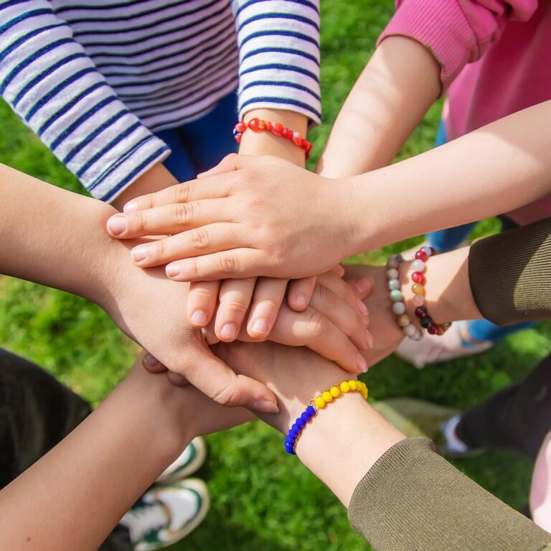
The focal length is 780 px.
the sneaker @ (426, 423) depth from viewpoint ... 4 feet.
